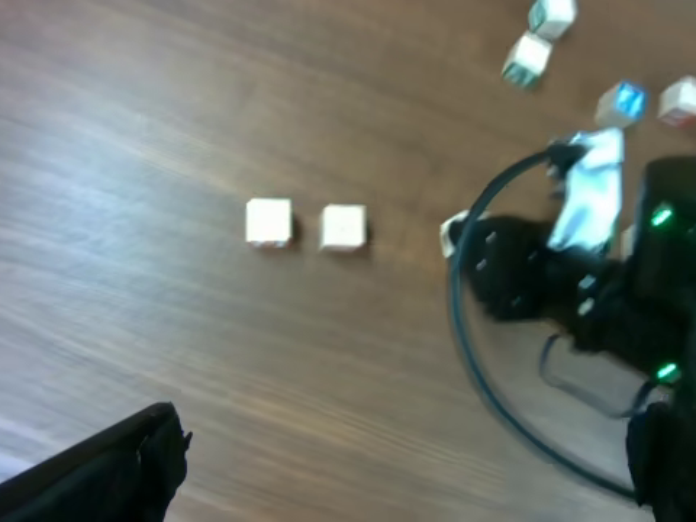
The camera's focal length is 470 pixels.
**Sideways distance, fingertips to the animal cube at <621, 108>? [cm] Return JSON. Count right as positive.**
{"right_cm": 19.8}

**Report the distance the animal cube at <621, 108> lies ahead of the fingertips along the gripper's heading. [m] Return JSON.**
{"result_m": 0.401}

